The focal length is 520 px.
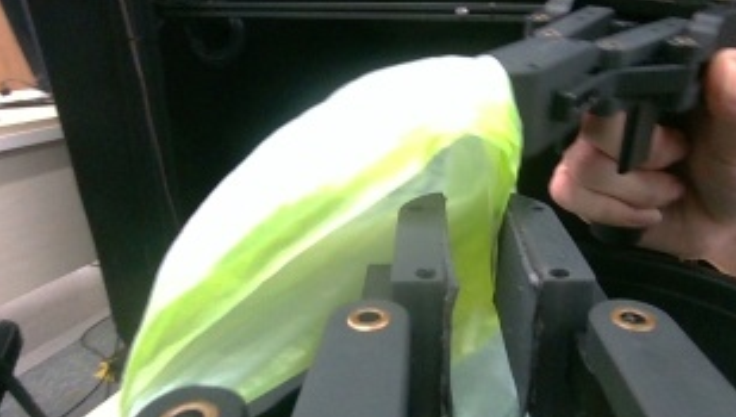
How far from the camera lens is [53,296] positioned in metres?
1.691

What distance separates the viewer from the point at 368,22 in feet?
4.079

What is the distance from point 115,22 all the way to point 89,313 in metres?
0.987

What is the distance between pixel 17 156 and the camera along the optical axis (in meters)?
1.485

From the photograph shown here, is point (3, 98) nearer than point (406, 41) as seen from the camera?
No

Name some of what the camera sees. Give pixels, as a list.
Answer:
- bag (334, 215)

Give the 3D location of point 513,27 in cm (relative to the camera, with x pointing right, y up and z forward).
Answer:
(31.5, 39.2, 108.7)

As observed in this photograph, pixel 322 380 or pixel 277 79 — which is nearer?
pixel 322 380

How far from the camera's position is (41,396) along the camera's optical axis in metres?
1.560

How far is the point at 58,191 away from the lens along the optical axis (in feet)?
5.241

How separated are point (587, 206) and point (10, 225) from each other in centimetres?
167.2

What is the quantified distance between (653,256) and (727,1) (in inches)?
4.99

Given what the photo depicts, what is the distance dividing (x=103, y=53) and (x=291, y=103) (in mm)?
466

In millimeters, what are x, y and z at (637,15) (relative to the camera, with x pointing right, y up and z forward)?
(95, 69, 173)

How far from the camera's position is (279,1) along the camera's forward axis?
1356mm

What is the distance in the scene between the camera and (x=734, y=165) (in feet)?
0.633

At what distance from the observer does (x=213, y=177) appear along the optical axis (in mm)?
1623

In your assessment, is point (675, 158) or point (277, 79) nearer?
point (675, 158)
